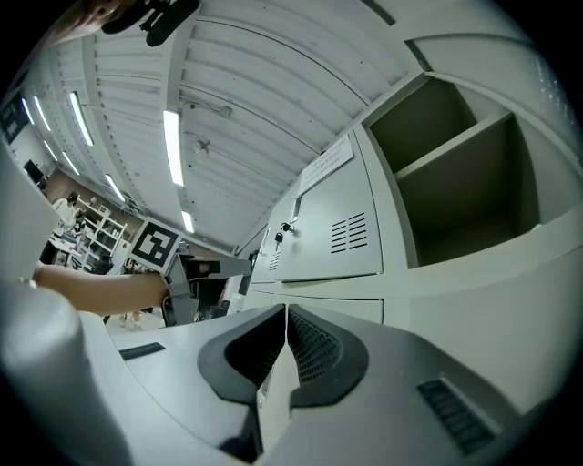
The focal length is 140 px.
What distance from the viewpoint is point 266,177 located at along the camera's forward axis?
1.907 m

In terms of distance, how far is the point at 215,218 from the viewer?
319.9cm

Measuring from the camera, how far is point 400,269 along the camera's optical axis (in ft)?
0.413

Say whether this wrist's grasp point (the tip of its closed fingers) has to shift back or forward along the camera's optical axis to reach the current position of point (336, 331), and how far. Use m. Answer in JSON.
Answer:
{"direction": "back", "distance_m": 0.042}

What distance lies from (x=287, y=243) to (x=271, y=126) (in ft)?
4.894

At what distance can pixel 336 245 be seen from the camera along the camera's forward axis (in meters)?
0.227

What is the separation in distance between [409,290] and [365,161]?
251 millimetres

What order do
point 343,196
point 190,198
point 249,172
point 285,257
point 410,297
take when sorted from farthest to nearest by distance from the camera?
point 190,198
point 249,172
point 285,257
point 343,196
point 410,297

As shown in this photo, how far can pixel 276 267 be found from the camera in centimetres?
41.6

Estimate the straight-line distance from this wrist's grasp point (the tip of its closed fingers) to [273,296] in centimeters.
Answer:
27.5

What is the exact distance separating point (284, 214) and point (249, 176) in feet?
5.477

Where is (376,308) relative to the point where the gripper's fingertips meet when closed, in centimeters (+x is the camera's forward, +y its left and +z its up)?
(2.4, -10.7, -3.1)

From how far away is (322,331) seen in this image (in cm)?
6.7

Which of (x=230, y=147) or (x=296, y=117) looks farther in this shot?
(x=230, y=147)

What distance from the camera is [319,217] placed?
0.305 meters

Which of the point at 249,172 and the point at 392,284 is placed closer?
the point at 392,284

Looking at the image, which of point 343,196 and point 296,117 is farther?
point 296,117

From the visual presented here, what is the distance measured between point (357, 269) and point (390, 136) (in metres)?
0.425

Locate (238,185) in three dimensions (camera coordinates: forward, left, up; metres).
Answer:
(2.112, 0.828, 0.824)

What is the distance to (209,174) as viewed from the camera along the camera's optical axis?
6.443ft

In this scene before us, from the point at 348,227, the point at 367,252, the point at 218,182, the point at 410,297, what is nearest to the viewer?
the point at 410,297

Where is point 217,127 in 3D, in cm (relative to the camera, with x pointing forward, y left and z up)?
(129.1, 85.4, 128.8)

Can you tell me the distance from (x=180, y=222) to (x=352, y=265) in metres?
4.600

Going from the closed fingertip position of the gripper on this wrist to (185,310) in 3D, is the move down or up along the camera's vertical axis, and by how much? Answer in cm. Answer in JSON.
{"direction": "down", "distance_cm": 5.6}

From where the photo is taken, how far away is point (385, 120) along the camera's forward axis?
274mm

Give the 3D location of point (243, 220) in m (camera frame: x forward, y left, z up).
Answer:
(3.089, 1.043, 0.340)

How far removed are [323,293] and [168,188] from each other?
11.061 ft
